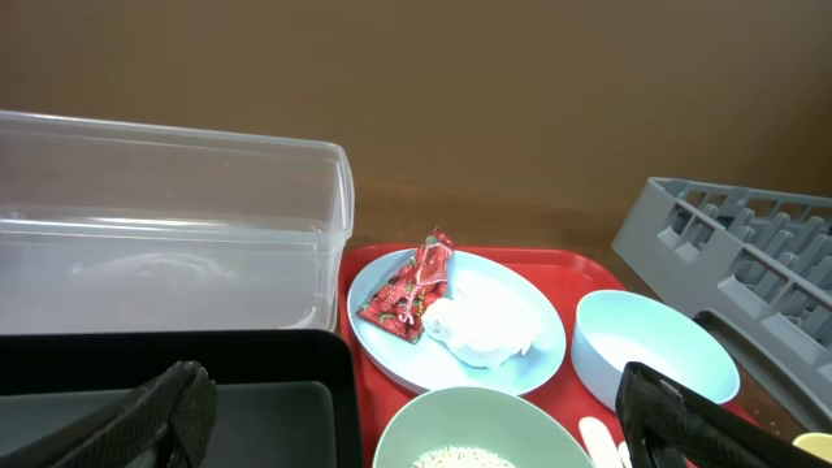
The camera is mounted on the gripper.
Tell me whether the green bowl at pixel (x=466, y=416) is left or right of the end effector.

right

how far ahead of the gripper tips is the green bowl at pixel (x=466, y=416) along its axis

11 centimetres

